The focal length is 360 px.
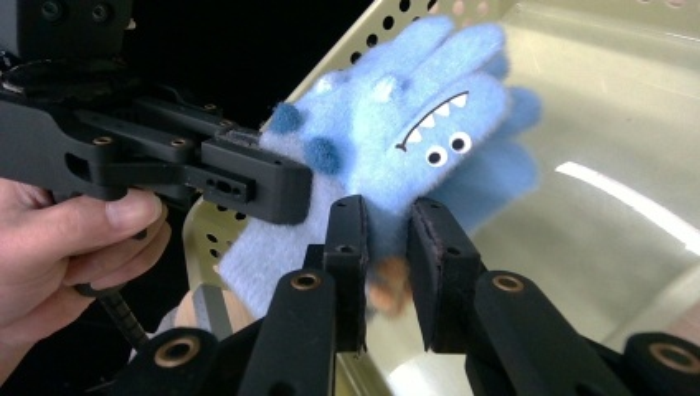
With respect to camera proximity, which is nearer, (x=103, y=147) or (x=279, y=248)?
(x=103, y=147)

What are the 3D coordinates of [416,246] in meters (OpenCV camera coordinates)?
(0.016, 0.012, 0.087)

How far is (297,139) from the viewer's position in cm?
12.9

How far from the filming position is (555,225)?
0.184m

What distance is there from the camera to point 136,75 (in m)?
0.170

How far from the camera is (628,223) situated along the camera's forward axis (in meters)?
0.165

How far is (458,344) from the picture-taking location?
0.247 feet

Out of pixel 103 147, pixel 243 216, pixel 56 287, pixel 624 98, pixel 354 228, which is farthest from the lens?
pixel 243 216

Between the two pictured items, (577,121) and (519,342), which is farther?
(577,121)

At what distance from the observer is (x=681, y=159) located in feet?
0.537

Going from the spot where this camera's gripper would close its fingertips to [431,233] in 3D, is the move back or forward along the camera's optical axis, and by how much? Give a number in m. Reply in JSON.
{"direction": "back", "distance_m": 0.032}

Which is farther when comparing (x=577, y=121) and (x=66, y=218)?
(x=577, y=121)

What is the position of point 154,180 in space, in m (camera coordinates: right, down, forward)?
(-0.065, -0.006, 0.120)

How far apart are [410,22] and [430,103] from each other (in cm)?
14.4

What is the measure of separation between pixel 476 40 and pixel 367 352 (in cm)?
17.4

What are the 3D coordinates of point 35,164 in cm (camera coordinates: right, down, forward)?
(-10.9, -1.2, 12.4)

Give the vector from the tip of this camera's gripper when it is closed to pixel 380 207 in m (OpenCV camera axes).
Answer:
(0.001, -0.004, 0.003)

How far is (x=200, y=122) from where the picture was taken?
151 mm

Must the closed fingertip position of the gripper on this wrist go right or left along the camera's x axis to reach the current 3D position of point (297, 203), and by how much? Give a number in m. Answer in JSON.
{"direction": "left", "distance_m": 0.027}

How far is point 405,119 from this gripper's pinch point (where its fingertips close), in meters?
0.035

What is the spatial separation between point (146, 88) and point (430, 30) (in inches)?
5.17

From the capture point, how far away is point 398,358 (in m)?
0.200

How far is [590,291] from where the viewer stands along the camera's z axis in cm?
16.2

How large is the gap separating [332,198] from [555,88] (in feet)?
0.567

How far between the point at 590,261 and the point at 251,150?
0.160 meters

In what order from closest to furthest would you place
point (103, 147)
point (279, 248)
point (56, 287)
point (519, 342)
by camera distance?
point (519, 342)
point (103, 147)
point (279, 248)
point (56, 287)

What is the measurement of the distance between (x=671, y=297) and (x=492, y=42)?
0.285 feet
